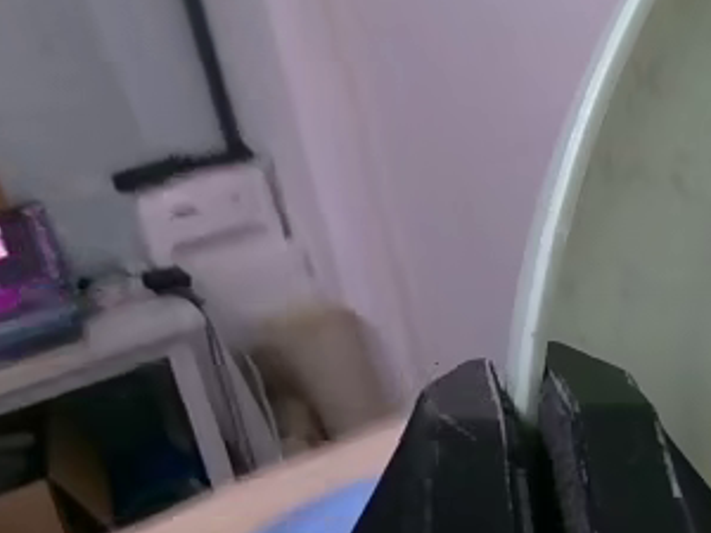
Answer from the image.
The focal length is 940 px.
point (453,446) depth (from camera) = 7 centimeters
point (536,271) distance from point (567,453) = 2 centimeters
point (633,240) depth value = 11 centimeters
